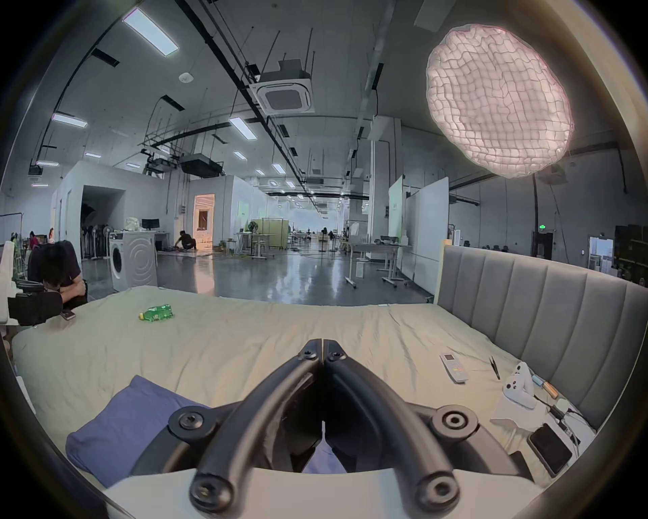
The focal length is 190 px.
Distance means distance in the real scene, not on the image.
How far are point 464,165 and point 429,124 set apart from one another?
2676 millimetres

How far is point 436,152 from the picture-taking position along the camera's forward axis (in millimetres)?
5980

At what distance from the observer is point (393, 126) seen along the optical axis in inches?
206.58

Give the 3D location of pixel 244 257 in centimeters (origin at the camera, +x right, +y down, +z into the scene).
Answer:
(-243.0, -6.2, 549.4)

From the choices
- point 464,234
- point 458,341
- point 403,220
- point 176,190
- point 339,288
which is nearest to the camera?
point 458,341

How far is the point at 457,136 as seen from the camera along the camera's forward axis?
784 mm

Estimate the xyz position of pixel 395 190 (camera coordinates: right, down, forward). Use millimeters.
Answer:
(1607, -1550, 3952)

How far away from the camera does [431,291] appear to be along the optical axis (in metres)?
2.62

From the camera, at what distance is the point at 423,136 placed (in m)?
5.51

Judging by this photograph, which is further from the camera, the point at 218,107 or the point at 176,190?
the point at 176,190

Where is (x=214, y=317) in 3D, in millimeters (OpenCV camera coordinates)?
(-480, 251, 727)

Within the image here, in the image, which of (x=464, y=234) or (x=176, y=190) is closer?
(x=176, y=190)

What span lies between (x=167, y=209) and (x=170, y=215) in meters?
0.28

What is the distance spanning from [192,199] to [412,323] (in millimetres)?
8356

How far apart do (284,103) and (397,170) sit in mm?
4172

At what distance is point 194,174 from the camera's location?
5.83 m

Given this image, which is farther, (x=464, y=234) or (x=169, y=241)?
(x=464, y=234)

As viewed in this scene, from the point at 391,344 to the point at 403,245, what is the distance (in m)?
3.02

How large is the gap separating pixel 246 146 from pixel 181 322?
749.9 centimetres

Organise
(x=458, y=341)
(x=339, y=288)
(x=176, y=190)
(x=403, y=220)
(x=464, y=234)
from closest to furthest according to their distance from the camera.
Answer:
(x=458, y=341)
(x=339, y=288)
(x=403, y=220)
(x=176, y=190)
(x=464, y=234)

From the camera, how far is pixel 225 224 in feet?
21.20

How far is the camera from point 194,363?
0.41 meters

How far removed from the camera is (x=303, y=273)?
4.02 meters
